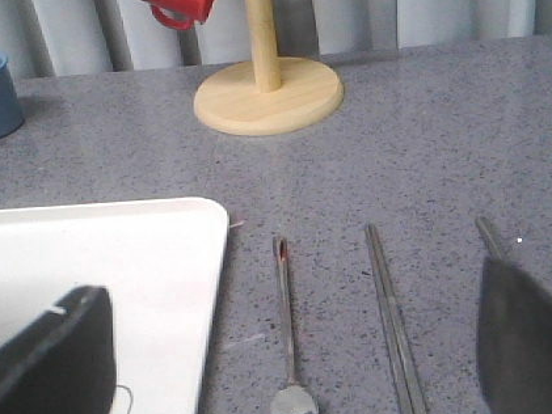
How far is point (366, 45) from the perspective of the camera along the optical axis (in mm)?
716

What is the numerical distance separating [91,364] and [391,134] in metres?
0.48

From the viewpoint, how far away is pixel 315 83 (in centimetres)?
62.7

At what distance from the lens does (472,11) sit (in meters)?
0.69

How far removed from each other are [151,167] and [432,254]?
0.26 metres

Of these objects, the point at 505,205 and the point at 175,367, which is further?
the point at 505,205

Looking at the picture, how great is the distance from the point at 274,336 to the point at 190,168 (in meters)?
0.20

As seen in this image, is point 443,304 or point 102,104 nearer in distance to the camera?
point 443,304

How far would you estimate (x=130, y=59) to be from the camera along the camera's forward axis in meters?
0.75

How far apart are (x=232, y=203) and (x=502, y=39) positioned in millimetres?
379

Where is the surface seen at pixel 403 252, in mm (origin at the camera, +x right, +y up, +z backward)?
(86, -30, -437)

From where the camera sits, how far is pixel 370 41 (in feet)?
2.35

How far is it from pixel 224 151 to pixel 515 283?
18.44 inches

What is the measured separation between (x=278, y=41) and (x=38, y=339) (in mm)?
673

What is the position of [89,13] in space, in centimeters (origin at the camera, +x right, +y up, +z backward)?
(-20.8, 21.6, -71.1)

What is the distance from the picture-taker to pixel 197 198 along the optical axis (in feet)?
1.60

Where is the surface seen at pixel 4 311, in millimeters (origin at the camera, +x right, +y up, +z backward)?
(-177, -67, -435)

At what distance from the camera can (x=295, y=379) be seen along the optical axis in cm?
36.7

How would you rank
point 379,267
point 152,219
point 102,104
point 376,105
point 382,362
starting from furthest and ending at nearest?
point 102,104
point 376,105
point 152,219
point 379,267
point 382,362

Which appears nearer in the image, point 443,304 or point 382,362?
point 382,362

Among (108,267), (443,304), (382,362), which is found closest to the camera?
(382,362)

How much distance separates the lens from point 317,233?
46.2 centimetres

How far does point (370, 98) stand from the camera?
614 millimetres
